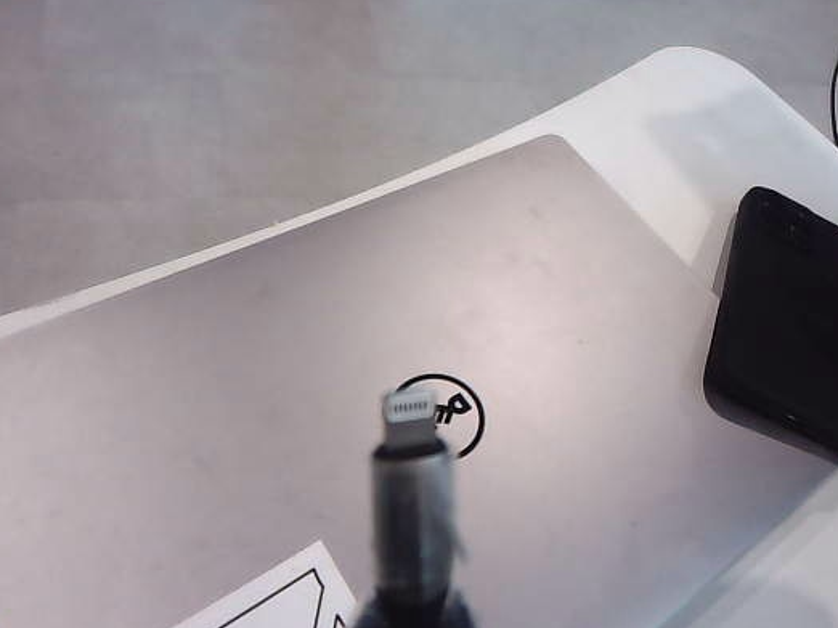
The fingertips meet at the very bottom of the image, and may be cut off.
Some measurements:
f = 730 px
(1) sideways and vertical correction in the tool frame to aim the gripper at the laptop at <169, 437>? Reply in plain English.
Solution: The gripper should go 4.3 in to the left and 3.4 in down.
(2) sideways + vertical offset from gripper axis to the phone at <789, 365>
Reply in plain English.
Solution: To center the phone at <789, 365> on the tool axis, the gripper moves 5.8 in to the right and 4.0 in down.
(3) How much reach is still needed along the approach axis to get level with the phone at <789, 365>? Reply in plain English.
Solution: Roughly 9.0 in.
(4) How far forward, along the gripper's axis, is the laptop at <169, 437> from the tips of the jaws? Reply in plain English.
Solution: 6.0 in from the fingertips.
